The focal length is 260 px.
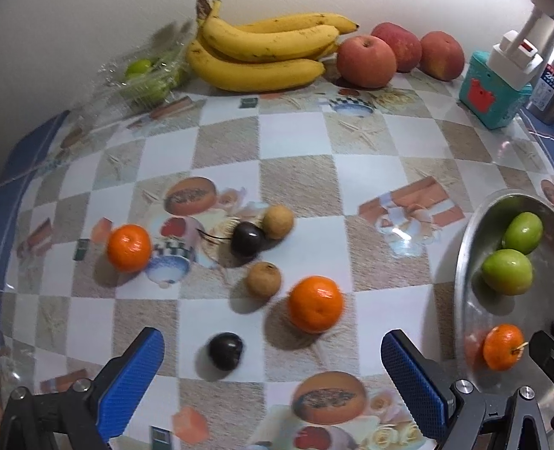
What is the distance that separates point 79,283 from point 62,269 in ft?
0.13

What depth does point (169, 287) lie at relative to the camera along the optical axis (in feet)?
0.64

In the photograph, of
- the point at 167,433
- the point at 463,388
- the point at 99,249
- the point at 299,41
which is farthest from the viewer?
the point at 299,41

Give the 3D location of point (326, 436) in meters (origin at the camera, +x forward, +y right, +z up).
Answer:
(0.135, 0.036, -0.144)

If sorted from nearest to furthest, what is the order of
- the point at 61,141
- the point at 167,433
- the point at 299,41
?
the point at 167,433 → the point at 299,41 → the point at 61,141

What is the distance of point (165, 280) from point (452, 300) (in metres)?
0.23

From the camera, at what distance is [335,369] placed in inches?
6.19

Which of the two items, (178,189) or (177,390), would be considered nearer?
(177,390)

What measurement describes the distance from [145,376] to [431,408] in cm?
10.4

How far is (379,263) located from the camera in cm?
18.8

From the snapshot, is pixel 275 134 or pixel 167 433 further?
pixel 275 134

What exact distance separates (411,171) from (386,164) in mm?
25

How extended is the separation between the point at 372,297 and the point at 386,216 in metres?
0.07

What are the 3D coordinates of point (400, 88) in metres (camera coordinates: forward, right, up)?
(0.282, 0.161, 0.182)

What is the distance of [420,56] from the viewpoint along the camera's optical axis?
0.894ft

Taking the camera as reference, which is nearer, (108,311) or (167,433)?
(167,433)

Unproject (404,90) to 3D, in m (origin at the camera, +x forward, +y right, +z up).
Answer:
(0.279, 0.164, 0.178)

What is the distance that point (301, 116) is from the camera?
0.848ft

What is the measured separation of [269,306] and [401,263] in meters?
0.11

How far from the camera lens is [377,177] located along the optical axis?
0.22 m

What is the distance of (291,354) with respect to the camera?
165 millimetres

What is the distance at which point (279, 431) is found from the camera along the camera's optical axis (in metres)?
0.14

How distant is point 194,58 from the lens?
26.9cm
